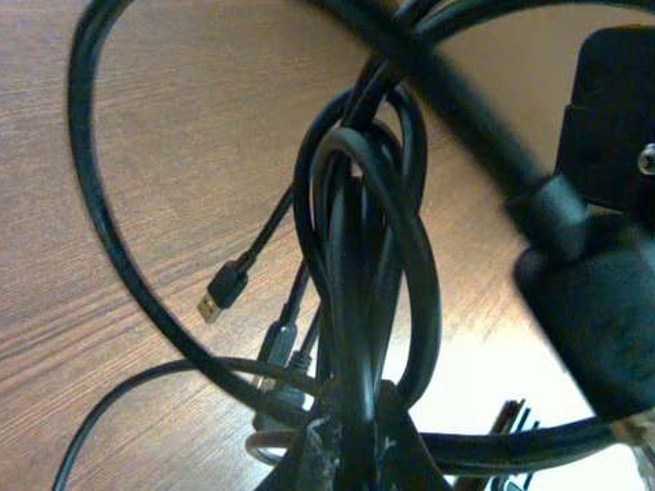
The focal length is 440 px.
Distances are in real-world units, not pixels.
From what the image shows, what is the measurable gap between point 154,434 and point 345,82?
1.566 feet

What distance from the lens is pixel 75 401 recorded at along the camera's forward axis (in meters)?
0.31

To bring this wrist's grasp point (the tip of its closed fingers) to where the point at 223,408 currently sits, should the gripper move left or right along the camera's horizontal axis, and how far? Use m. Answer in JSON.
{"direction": "left", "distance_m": 0.088}

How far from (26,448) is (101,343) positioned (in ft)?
0.24

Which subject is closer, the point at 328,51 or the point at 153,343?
the point at 153,343

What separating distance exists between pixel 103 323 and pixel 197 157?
17.5cm

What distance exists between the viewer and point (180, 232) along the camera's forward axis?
39.2 centimetres

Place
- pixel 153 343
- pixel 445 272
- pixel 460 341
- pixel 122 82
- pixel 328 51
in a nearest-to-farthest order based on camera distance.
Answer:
1. pixel 153 343
2. pixel 122 82
3. pixel 460 341
4. pixel 445 272
5. pixel 328 51

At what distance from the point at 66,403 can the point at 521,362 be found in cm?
51.3

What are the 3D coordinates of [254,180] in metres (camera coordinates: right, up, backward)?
(-0.072, 0.065, -0.456)

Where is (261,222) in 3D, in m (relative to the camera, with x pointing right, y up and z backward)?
(-0.063, 0.022, -0.439)

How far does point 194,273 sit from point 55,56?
22.0 cm

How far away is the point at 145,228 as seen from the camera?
0.38m

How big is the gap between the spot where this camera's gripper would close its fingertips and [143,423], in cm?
27.8

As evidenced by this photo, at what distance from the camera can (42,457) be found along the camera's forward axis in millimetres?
286

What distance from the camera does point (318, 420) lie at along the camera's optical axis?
0.07 metres

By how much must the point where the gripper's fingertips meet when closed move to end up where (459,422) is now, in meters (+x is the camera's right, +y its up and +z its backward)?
(0.137, -0.161, -0.380)

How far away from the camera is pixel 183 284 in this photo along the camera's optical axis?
1.231 ft

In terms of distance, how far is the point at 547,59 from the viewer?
2.179ft

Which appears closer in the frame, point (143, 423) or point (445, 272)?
point (143, 423)

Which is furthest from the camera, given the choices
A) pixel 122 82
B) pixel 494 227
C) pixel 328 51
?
pixel 494 227

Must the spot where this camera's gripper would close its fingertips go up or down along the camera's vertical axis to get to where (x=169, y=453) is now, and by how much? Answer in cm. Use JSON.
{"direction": "down", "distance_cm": 11.3}

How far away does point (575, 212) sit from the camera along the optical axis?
0.231 feet

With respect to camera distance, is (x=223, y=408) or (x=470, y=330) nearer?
(x=223, y=408)

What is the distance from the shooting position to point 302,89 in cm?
55.1

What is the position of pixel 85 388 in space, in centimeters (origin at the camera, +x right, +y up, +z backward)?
(-16.2, -9.6, -31.2)

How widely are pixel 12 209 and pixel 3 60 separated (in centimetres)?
13.1
